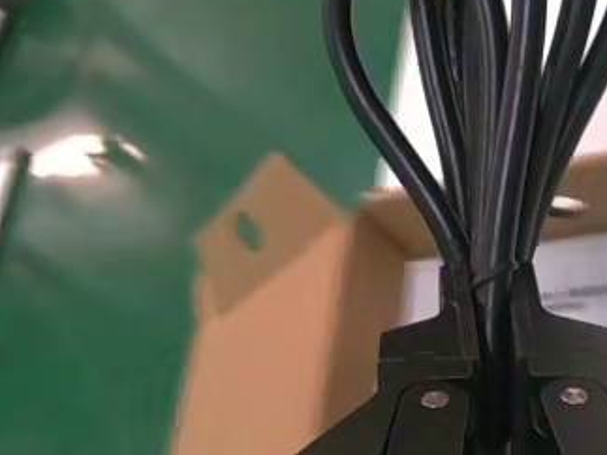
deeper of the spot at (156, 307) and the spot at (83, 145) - The spot at (83, 145).
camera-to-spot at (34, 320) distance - 1.78 m.
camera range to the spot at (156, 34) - 2.02 m.
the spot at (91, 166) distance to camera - 1.92 m.
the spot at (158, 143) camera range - 1.83 m.
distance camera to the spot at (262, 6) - 1.87 m.
